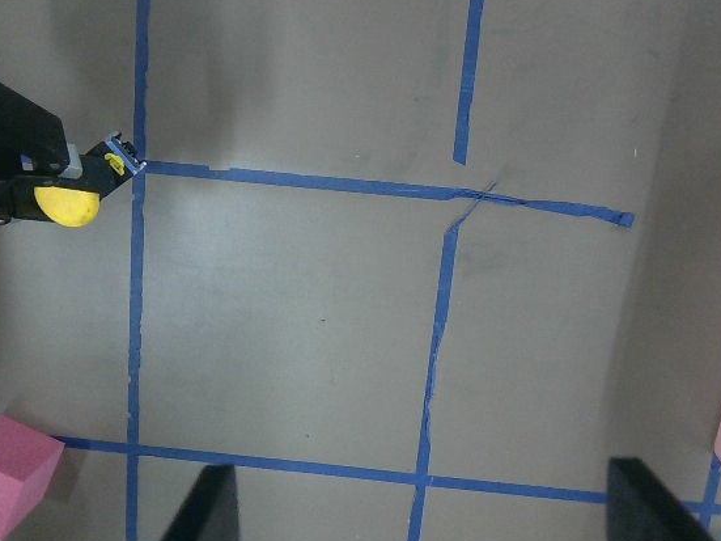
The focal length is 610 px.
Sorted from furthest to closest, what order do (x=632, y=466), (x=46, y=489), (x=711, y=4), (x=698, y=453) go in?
(x=46, y=489), (x=698, y=453), (x=711, y=4), (x=632, y=466)

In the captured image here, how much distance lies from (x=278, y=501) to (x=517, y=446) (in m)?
0.203

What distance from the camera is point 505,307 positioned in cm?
47.1

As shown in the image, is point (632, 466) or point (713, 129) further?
point (713, 129)

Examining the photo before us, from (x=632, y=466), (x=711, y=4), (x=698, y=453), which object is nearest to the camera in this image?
(x=632, y=466)

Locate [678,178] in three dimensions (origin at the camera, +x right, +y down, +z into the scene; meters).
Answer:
(0.236, -0.068, 0.445)

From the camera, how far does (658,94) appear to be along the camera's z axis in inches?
17.09

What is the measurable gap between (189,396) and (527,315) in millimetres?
279

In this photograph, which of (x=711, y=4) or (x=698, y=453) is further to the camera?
(x=698, y=453)

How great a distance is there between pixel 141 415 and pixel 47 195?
0.222 m

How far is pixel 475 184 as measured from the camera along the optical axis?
1.491ft

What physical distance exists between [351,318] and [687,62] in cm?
31.1

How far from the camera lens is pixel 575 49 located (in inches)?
17.00

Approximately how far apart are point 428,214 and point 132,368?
0.269 metres

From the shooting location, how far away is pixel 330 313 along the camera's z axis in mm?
480

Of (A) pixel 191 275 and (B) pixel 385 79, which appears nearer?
(B) pixel 385 79

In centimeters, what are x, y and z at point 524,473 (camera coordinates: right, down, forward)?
(13.3, 16.5, 49.6)

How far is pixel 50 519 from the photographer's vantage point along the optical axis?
20.80 inches

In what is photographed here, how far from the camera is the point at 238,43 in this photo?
17.54 inches

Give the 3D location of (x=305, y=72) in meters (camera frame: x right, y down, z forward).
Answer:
(-0.041, -0.146, 0.447)

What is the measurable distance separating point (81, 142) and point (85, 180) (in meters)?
0.118

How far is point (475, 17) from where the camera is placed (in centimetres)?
43.2

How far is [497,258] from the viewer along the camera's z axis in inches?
18.27
